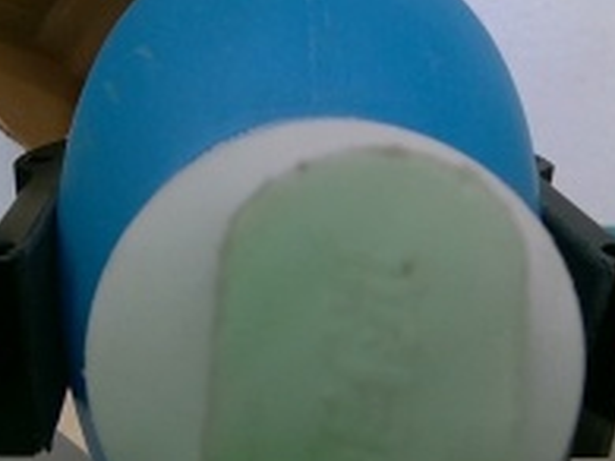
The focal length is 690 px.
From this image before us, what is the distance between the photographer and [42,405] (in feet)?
0.28

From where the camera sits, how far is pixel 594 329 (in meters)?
0.09

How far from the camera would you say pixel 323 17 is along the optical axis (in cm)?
8.3

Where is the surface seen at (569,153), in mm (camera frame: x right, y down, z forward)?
(141, -43, 393)

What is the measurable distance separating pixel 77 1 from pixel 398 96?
13.72 inches

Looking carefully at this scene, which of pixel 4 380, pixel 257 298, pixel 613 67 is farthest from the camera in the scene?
pixel 613 67

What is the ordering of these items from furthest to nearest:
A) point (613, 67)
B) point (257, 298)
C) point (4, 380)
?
point (613, 67)
point (4, 380)
point (257, 298)

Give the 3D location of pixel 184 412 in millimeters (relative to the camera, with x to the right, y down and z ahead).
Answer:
(-11, 16, 62)

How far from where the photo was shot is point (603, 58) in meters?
0.38

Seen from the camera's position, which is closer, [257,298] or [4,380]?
[257,298]

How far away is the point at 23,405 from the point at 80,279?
0.02 metres

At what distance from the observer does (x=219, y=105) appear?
0.254 ft

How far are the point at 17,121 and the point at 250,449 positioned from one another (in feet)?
0.71

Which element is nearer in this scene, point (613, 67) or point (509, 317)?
point (509, 317)

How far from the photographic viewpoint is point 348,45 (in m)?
0.08

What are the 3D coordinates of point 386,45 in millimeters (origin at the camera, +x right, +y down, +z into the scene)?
(9, -22, 83)

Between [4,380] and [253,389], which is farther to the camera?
[4,380]

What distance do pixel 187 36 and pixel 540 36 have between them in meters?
0.34

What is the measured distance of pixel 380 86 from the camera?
0.08 metres

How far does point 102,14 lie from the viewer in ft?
1.24

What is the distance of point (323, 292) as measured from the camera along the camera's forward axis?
0.06 meters
